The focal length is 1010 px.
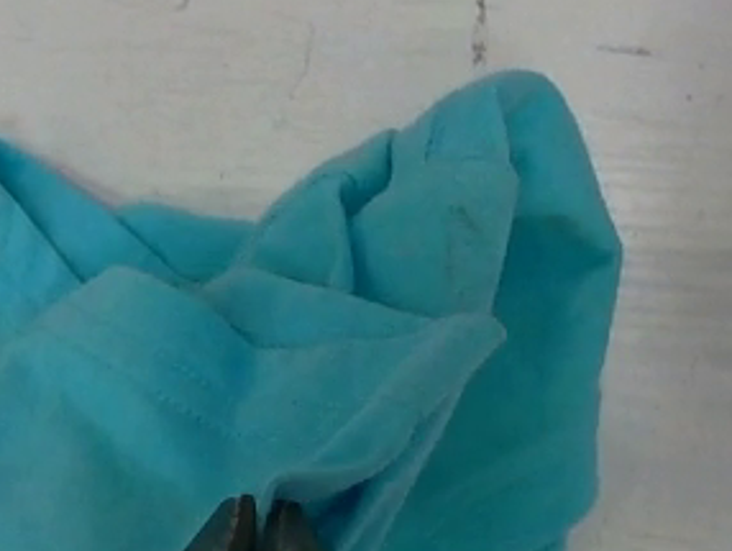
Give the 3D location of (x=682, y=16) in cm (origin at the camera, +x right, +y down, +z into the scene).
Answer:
(6.7, -5.4, 22.7)

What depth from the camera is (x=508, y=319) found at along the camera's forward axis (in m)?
0.220

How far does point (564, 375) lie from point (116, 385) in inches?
3.85

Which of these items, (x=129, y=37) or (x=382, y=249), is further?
(x=129, y=37)

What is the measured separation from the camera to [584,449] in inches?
8.61

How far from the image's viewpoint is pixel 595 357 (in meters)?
0.219

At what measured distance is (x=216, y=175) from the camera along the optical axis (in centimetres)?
23.9

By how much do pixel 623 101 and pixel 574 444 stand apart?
0.075m

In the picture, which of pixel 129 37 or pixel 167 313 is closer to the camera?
pixel 167 313

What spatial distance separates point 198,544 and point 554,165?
0.127 metres

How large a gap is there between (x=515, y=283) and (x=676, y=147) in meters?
0.046

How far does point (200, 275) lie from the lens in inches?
9.20

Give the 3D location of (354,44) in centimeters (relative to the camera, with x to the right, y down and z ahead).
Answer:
(-0.3, -5.1, 23.6)

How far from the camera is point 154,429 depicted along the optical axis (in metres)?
0.215

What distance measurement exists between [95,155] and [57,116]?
0.044 ft

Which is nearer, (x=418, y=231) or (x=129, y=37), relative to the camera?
(x=418, y=231)

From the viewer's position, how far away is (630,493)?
0.735ft

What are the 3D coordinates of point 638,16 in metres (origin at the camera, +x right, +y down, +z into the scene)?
(0.058, -0.055, 0.228)

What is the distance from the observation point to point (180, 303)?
0.219 metres

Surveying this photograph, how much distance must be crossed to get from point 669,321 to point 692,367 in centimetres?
1.1

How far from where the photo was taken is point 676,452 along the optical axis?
223 mm
